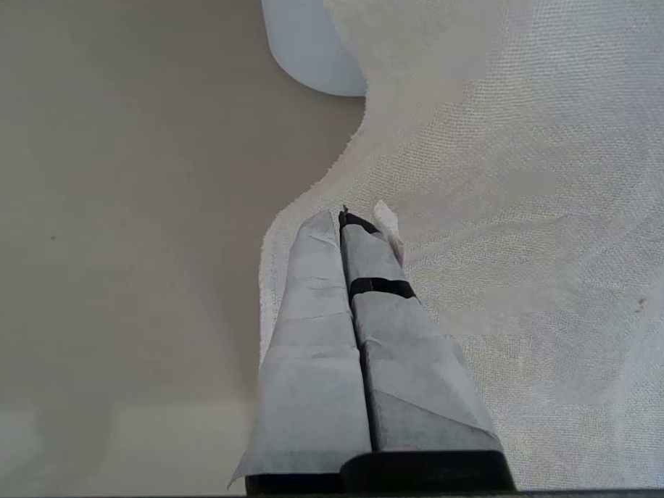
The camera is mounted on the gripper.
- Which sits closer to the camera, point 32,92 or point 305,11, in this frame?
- point 305,11
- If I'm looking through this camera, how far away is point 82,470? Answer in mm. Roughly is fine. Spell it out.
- two hundred seven millimetres
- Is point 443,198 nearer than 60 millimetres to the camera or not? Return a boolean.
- false
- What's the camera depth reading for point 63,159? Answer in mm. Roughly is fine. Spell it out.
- two hundred twenty-two millimetres
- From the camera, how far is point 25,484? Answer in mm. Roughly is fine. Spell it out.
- two hundred five millimetres
